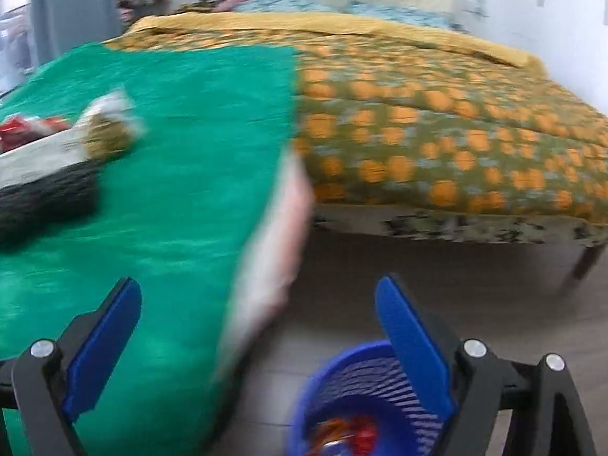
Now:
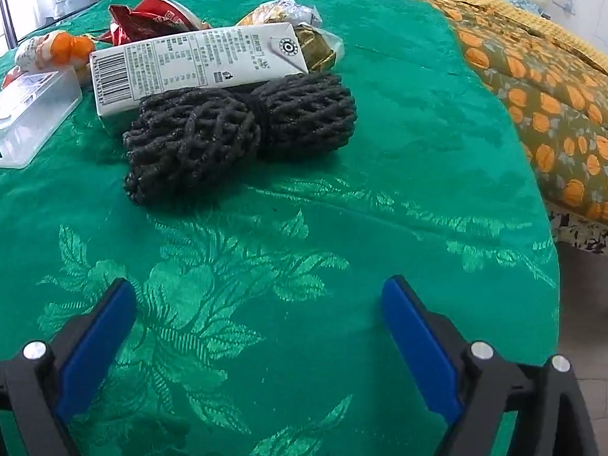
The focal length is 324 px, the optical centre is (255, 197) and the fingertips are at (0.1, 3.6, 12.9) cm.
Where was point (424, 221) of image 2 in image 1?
[138, 247]
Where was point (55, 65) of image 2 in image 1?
out of view
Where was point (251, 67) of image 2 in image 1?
[46, 165]
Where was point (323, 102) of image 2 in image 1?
[78, 179]
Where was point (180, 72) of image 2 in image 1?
[9, 175]
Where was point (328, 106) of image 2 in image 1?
[80, 182]
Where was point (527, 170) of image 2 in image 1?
[248, 195]
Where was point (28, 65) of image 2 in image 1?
out of view
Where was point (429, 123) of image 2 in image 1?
[191, 173]
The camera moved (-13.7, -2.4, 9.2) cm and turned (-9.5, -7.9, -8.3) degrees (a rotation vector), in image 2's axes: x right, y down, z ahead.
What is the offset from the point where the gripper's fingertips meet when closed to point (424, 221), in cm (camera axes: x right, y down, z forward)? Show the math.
In image 1: (138, 247)
Lens distortion: too large to triangulate
Depth ≈ 14.0 cm
Right of the camera ≈ 8.1 cm
Down from the camera ≈ 1.2 cm
Offset = (right, down, depth) − fingertips = (8.1, 1.2, 14.0) − (0.1, 3.6, 12.9) = (8.0, -2.4, 1.1) cm
Between the fingers? no
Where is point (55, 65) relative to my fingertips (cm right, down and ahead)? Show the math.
In image 1: out of view, so can't triangulate
Depth ≈ 19.2 cm
Right of the camera ≈ -14.8 cm
Down from the camera ≈ -9.8 cm
Offset = (right, down, depth) − fingertips = (-14.8, -9.8, 19.2) − (0.1, 3.6, 12.9) = (-14.9, -13.4, 6.3) cm
Between the fingers? no
